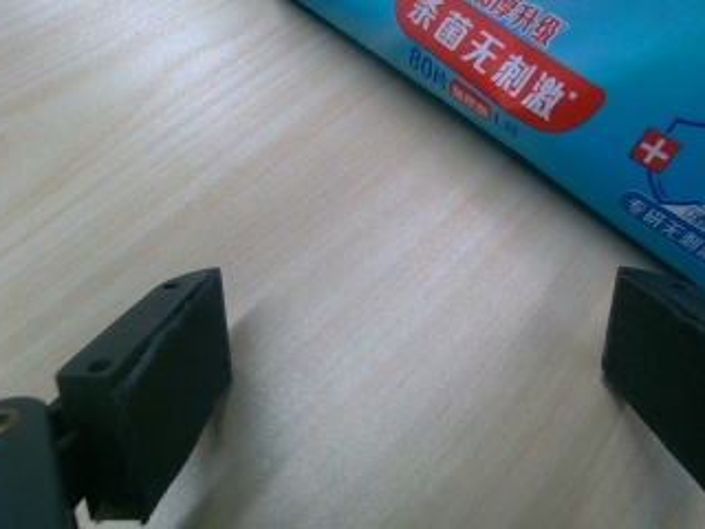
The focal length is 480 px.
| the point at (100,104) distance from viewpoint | 14.4 cm |
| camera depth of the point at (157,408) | 6.6 cm |
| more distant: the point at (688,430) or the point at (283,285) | the point at (283,285) |
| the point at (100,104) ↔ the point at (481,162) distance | 11.2 cm |
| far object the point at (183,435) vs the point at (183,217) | the point at (183,217) |
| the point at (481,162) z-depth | 12.9 cm |
